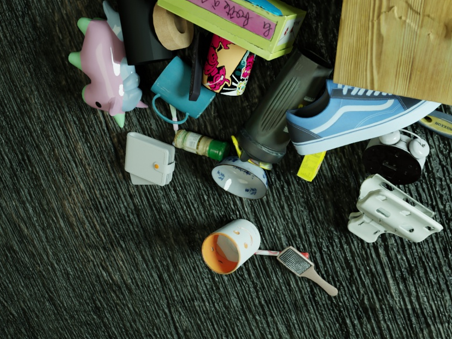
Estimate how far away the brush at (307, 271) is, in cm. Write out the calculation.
Edges: (282, 251), (336, 295)
Actual span across the view ≈ 13.8 cm
Span in pixels = √((336 - 282)² + (295 - 251)²) = 70 px
Focal length ≈ 500 px
Depth = focal length · actual span / span in pixels = 500 · 13.8 / 70 = 98.6 cm
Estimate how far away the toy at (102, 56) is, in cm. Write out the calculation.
Edges: (85, 17), (121, 127)
Actual span across the view ≈ 23.2 cm
Span in pixels = √((121 - 85)² + (127 - 17)²) = 116 px
Depth = focal length · actual span / span in pixels = 500 · 23.2 / 116 = 100.0 cm
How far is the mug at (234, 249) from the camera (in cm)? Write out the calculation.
Edges: (207, 265), (255, 225)
Actual span across the view ≈ 12.4 cm
Span in pixels = √((255 - 207)² + (265 - 225)²) = 62 px
Depth = focal length · actual span / span in pixels = 500 · 12.4 / 62 = 100.0 cm
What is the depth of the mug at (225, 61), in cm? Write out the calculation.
Edges: (232, 42), (216, 92)
Actual span across the view ≈ 9.5 cm
Span in pixels = √((232 - 216)² + (92 - 42)²) = 52 px
Depth = focal length · actual span / span in pixels = 500 · 9.5 / 52 = 91.3 cm
